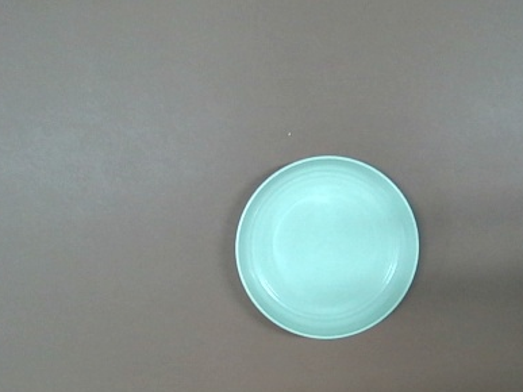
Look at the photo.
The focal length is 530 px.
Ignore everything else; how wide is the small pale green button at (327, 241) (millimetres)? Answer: ~183 millimetres
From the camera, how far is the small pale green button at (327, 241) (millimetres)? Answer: ~533 millimetres
